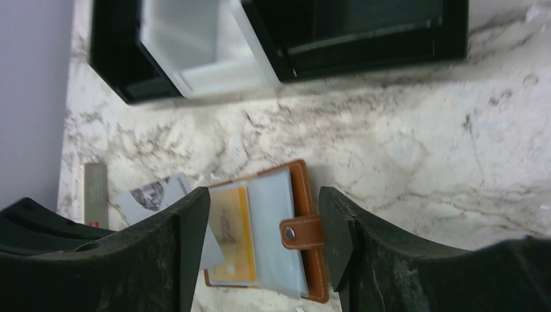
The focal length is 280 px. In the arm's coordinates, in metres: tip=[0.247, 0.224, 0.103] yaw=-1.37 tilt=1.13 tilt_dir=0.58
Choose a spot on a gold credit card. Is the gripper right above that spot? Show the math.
Gold credit card: pixel (228, 217)
Where the gripper would land: (336, 192)
Gap right in the picture ≈ -0.107 m
Gap up in the picture ≈ -0.023 m
Picture right, in the arm's axes = (cos(yaw), sin(yaw)) = (cos(-1.37), sin(-1.37)) = (0.199, -0.980)
Picture up, in the arm's axes = (-sin(yaw), cos(yaw)) = (0.980, 0.199)
Move = gap right × picture right + gap up × picture up = -0.107 × (0.199, -0.980) + (-0.023) × (0.980, 0.199) = (-0.044, 0.100) m
Target = tip + move = (0.247, 0.224) + (-0.044, 0.100) = (0.203, 0.324) m
Distance to move = √((-0.044)² + 0.100²) = 0.109 m
Lined up (within 0.02 m)? 0.109 ≥ 0.02, so no
